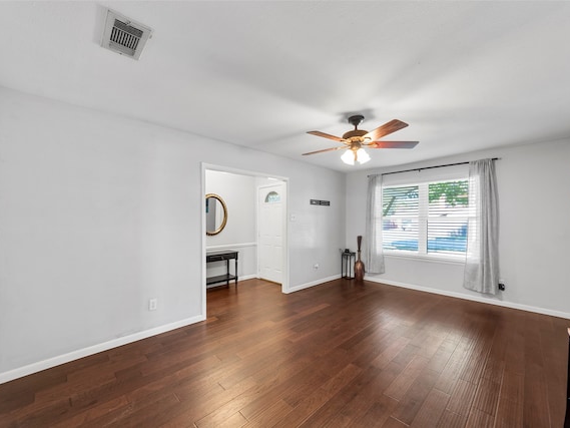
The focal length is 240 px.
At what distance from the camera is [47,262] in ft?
7.84

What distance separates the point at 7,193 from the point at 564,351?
566 cm

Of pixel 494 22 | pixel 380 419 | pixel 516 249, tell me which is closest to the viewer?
pixel 494 22

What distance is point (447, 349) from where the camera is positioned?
2.58 m

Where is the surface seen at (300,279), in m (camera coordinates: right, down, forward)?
(0.32, 1.31, 4.89)

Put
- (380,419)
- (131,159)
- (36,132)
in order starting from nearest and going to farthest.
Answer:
1. (380,419)
2. (36,132)
3. (131,159)

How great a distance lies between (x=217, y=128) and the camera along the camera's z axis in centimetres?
315

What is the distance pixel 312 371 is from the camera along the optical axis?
2.23 metres

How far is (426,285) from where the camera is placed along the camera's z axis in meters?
4.66

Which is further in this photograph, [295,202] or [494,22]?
[295,202]

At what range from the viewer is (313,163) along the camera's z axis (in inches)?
200

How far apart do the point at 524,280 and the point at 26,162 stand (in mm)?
6419

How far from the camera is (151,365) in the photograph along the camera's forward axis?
7.84 feet

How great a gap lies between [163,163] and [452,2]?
3078mm

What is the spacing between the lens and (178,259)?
10.6ft

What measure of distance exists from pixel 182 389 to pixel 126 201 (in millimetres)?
2018

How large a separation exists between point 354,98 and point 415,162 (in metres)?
3.19

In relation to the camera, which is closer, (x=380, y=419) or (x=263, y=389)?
(x=380, y=419)

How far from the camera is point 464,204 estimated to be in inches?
166

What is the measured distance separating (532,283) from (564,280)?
1.13 ft

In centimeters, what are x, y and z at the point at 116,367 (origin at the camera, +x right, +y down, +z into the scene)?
(-159, 146, 236)

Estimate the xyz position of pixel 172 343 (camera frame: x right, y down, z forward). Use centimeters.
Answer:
(-127, 147, 281)
